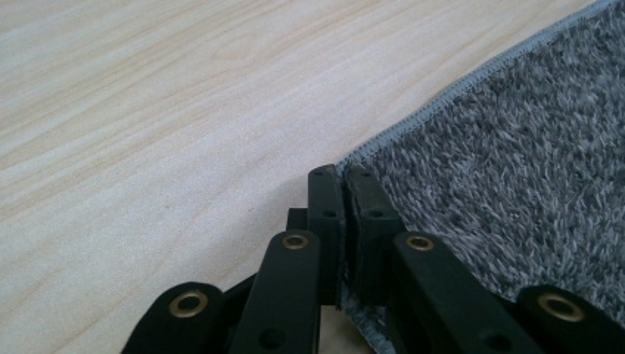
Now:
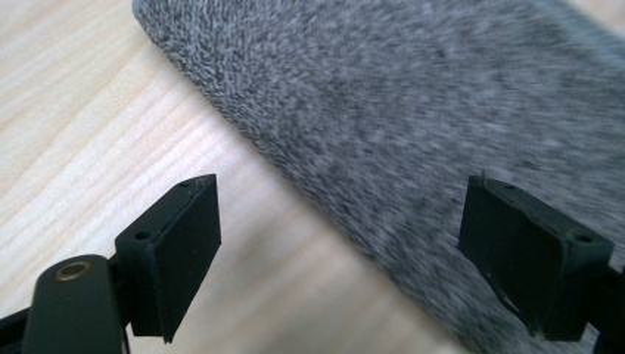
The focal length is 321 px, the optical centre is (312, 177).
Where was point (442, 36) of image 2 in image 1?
out of view
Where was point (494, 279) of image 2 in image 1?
on the gripper
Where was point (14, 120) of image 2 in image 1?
[262, 159]
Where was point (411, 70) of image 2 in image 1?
out of view
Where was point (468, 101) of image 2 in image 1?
out of view
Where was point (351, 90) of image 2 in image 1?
out of view
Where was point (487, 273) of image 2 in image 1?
on the gripper
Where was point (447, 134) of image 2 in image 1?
out of view
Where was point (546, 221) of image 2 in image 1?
on the gripper
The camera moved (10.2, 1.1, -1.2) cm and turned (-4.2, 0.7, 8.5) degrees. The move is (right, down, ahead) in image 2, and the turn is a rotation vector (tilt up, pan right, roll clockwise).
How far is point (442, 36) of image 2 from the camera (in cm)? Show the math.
In image 1: out of view, so can't triangulate
Depth by eye ≈ 11.9 cm
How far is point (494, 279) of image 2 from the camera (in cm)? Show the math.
In image 1: it moves with the camera, so can't triangulate
Depth by eye ≈ 8.0 cm
